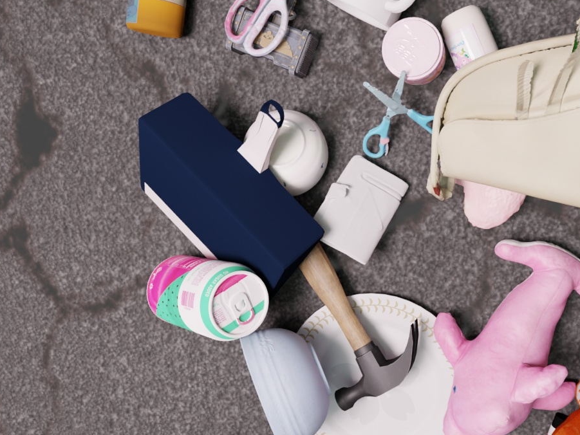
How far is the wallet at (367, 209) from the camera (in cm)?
70.4
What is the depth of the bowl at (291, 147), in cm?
70.9
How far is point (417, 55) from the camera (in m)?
0.64
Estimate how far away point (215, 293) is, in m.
0.67
